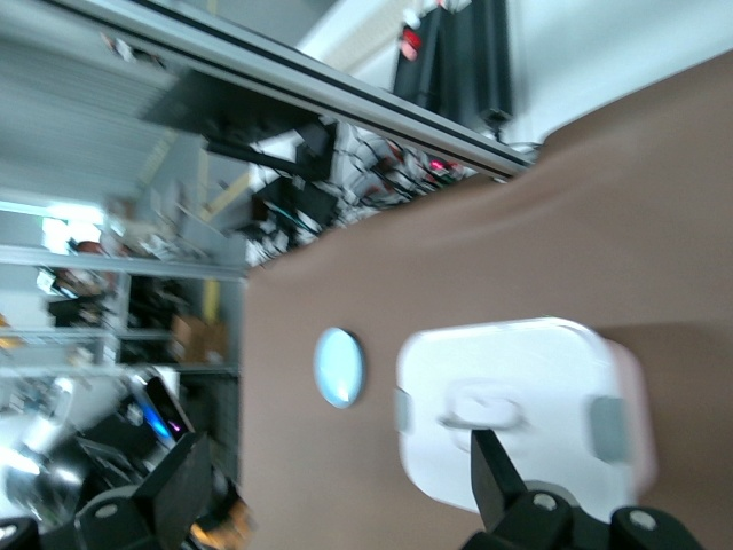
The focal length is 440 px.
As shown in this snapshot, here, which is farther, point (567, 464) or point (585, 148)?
point (585, 148)

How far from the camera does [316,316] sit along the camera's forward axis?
1.23 m

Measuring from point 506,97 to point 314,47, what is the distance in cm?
86.3

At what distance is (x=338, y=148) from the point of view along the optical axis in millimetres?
1232

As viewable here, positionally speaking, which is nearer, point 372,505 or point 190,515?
point 190,515

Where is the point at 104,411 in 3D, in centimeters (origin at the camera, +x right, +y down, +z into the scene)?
(-26.1, 13.4, 43.4)

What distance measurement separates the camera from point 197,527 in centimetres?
33.3

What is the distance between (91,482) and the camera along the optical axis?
387 mm

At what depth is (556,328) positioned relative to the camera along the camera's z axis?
0.51 meters

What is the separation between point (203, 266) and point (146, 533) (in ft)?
5.29

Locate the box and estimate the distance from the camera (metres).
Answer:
(520, 408), 0.535 metres

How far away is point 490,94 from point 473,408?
52.1 cm

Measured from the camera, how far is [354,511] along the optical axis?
1.02 metres

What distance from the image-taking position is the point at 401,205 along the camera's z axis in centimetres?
98.2

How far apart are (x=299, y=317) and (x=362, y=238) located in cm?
36.1

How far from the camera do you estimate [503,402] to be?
55.5 centimetres

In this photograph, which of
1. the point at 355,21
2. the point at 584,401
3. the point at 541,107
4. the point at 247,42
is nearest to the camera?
the point at 247,42

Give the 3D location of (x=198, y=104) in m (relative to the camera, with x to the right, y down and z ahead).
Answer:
(-0.395, -0.398, 1.020)
